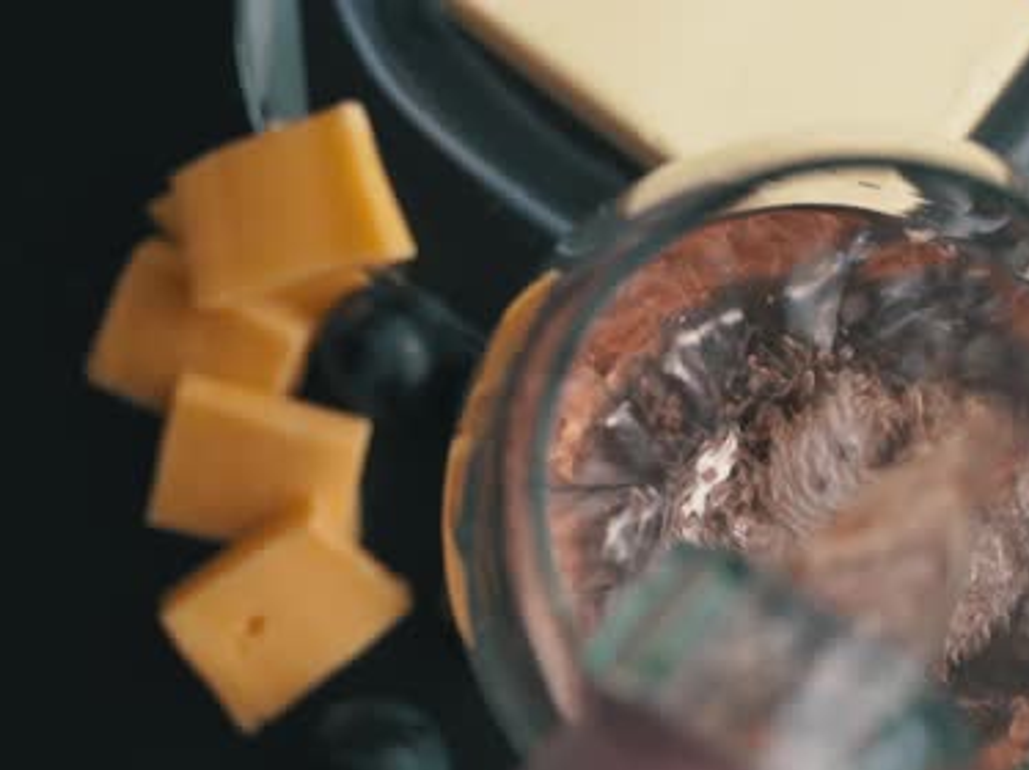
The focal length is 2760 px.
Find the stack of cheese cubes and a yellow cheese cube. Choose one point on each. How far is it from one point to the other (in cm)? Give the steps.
Stack of cheese cubes: pixel (243, 413), depth ≈ 34.5 cm
Yellow cheese cube: pixel (279, 617), depth ≈ 34.7 cm
Offset across the image ≈ 2.6 cm
Depth offset = 34.7 − 34.5 = 0.2 cm
Total distance = √(offset across the image² + depth offset²) = √(2.6² + 0.2²) = 2.6 cm
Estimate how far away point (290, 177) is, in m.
0.342
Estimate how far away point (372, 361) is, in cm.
34.2
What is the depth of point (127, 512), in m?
0.357
